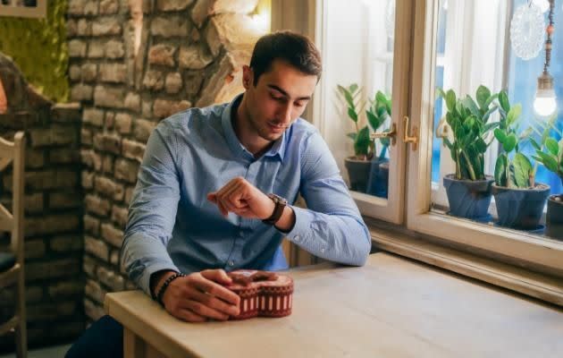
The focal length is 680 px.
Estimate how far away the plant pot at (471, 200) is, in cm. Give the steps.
Edge pixels: (443, 183), (492, 183)
Actual size ≈ 14.6 cm
Size in the image = 492 - 443 = 49 px
Distance from the camera = focal length * actual size / size in the image = 680 * 14.6 / 49 = 202.6 cm
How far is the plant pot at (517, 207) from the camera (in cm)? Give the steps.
Edge pixels: (492, 192), (549, 192)
Actual size ≈ 15.8 cm
Size in the image = 549 - 492 = 57 px
Distance from the camera = focal length * actual size / size in the image = 680 * 15.8 / 57 = 188.5 cm
